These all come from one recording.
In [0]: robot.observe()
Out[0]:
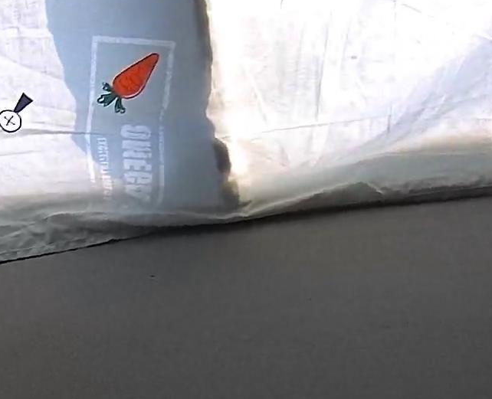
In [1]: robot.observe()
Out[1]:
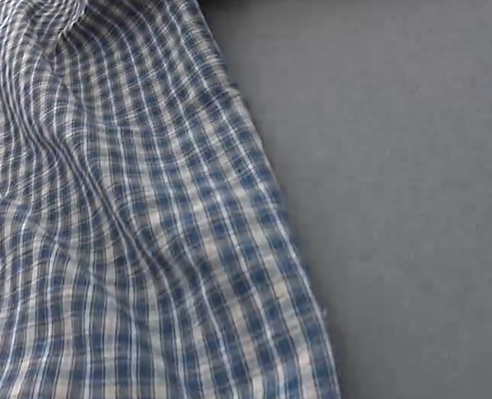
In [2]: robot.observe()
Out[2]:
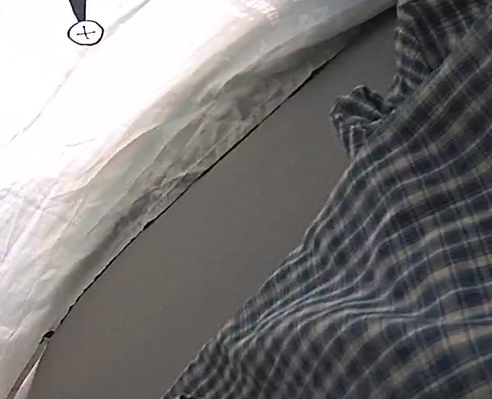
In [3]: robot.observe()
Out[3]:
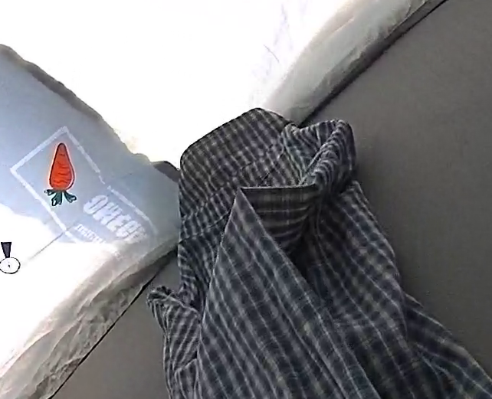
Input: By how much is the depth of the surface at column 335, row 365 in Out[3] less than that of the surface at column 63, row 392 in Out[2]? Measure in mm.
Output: 312
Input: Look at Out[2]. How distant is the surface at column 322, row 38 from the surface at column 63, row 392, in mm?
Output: 460
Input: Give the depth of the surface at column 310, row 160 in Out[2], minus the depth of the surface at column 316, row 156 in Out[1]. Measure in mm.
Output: 105
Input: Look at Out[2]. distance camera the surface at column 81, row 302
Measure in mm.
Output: 653
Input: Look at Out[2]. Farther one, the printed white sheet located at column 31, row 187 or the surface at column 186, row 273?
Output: printed white sheet located at column 31, row 187
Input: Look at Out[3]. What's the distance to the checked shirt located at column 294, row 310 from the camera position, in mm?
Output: 315
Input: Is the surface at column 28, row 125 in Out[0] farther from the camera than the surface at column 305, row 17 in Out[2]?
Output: yes
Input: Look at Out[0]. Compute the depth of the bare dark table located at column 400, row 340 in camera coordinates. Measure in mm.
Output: 378
